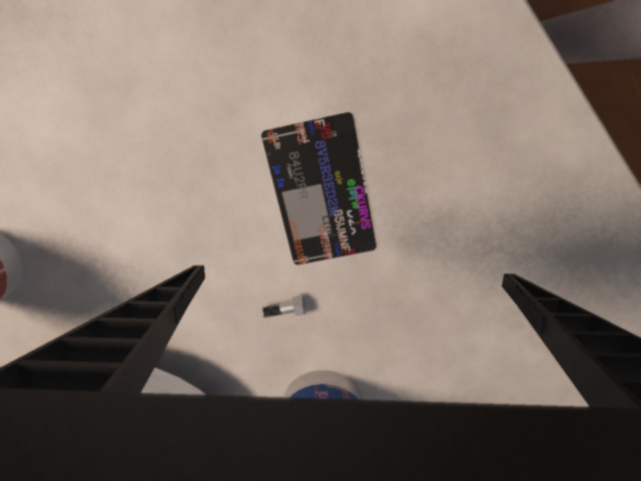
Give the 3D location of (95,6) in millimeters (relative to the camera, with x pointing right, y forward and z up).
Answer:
(-118, 225, 123)

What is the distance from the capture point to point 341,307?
28.6 centimetres

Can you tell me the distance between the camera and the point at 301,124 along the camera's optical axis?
9.63 inches

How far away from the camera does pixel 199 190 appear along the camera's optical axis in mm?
259

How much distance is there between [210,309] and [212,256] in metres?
0.039

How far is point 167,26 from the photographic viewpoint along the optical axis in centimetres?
22.8

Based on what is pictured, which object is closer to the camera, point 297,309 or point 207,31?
point 207,31

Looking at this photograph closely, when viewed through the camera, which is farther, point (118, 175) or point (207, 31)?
point (118, 175)

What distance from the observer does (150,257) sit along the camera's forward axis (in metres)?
0.275

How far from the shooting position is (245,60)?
23.4 cm

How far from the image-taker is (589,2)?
920 millimetres

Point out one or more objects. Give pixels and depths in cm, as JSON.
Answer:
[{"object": "bolt", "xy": [285, 308], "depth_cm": 27.6}, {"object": "card", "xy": [321, 187], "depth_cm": 25.7}]

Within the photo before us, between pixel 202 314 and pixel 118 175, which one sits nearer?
pixel 118 175

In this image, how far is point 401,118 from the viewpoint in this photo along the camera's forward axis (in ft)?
0.800

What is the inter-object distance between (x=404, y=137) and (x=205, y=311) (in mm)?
169

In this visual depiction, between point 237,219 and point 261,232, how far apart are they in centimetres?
1.7

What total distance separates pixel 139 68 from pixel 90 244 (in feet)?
0.371

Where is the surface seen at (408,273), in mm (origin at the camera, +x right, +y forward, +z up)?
(57, 277, -21)
